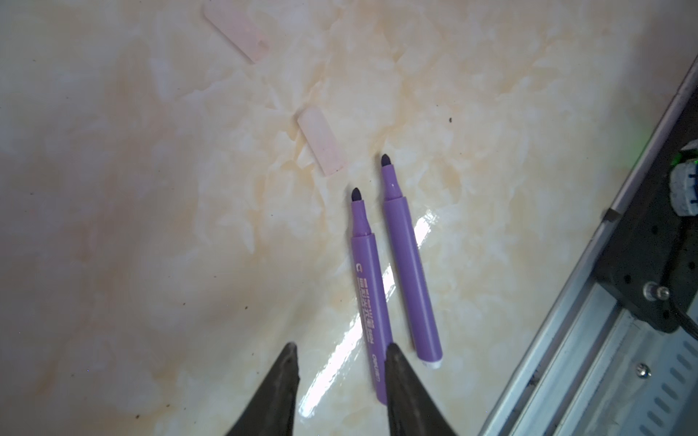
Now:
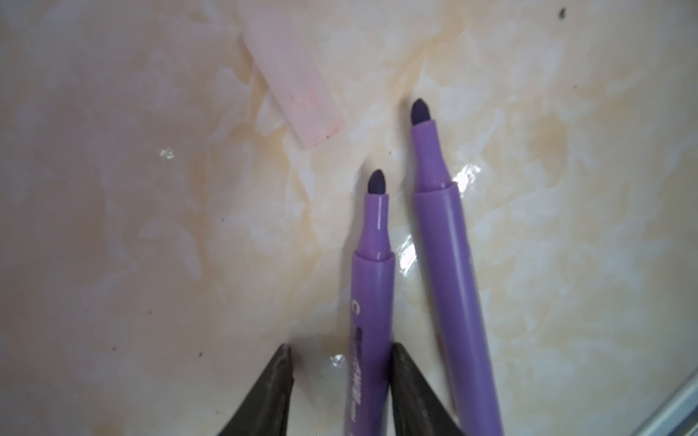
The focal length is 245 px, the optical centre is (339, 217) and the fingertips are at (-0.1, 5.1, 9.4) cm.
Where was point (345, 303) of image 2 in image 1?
[346, 269]
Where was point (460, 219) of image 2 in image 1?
[409, 217]
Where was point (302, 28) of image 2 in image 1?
[326, 115]
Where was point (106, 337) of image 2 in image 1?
[179, 294]
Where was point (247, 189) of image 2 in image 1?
[288, 197]
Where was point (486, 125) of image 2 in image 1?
[419, 169]
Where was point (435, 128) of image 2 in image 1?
[393, 168]
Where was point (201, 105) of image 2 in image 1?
[267, 149]
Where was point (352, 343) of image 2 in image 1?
[359, 291]
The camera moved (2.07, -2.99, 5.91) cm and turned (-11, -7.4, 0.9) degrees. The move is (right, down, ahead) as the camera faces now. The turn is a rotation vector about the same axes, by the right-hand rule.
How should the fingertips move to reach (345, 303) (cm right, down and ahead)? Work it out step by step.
In image 1: (346, 269)
Lens distortion: small
Without the rotation = (346, 269) rotated by (11, 7.4, -0.9) degrees = (378, 221)
Disparity in y = 221 - 303 = -82 px
Pixels from centre = 221 - 217 = 4 px
Depth = (focal length * move down - pixels from centre * move ahead) / disparity = (245 * (-2.99) - 4 * 5.91) / (-82) = (-732.55 - 23.64) / (-82) = -756.19 / (-82) = 9.2 cm
Right of the camera: about 0.2 cm
Down from the camera: about 3.0 cm
Offset = (right, down, depth) - fingertips = (0.2, 3.0, 9.2) - (-0.1, 5.1, 9.4) = (0.3, -2.1, -0.2) cm
Is that point where the fingertips would close? no
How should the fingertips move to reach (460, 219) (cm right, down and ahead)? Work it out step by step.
In image 1: (409, 217)
Lens distortion: small
Without the rotation = (409, 217) rotated by (11, 7.4, -0.9) degrees = (446, 167)
Disparity in y = 167 - 219 = -52 px
Pixels from centre = 167 - 217 = -50 px
Depth = (focal length * move down - pixels from centre * move ahead) / disparity = (245 * (-2.99) - (-50) * 5.91) / (-52) = (-732.55 - (-295.5)) / (-52) = -437.05 / (-52) = 8.4 cm
Right of the camera = (x - centre x) * depth / focal length = (460 - 339) * 8.4 / 245 = 4.1 cm
Down from the camera = (y - centre y) * depth / focal length = (219 - 217) * 8.4 / 245 = 0.1 cm
Offset = (right, down, depth) - fingertips = (4.1, 0.1, 8.4) - (-0.1, 5.1, 9.4) = (4.2, -5.0, -1.0) cm
Is that point where the fingertips would close? no
